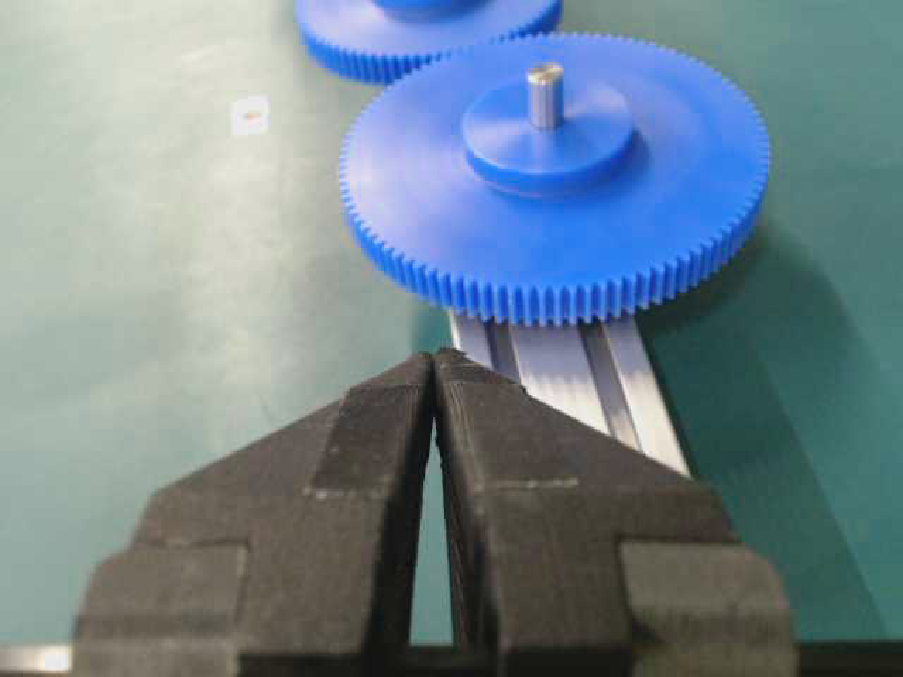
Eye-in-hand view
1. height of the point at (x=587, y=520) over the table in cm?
approximately 19 cm
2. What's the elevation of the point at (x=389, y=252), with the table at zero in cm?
approximately 5 cm
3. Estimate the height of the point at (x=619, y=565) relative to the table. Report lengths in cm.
approximately 19 cm
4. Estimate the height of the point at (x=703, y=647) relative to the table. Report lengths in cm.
approximately 19 cm
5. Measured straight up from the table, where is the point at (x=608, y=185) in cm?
approximately 5 cm
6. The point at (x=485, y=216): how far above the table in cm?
approximately 5 cm
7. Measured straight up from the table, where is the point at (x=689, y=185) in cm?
approximately 5 cm
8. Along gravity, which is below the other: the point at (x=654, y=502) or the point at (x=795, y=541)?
the point at (x=795, y=541)
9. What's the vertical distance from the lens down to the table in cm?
approximately 25 cm
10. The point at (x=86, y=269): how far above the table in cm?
approximately 0 cm
